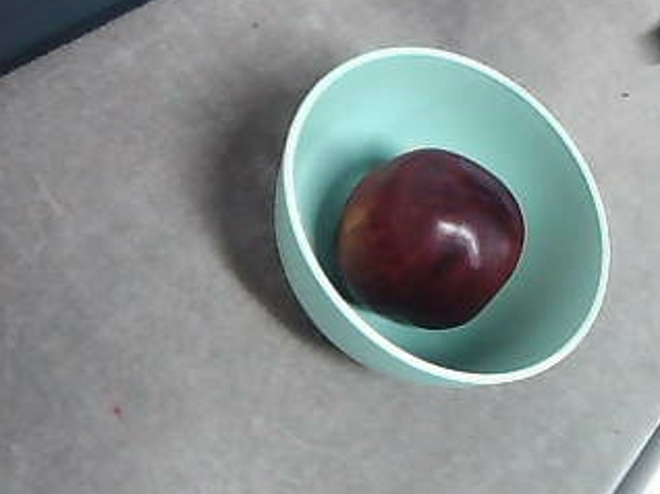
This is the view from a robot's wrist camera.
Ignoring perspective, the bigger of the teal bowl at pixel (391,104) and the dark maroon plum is the teal bowl.
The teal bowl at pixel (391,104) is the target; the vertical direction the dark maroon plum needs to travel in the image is up.
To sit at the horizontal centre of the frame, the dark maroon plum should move left.
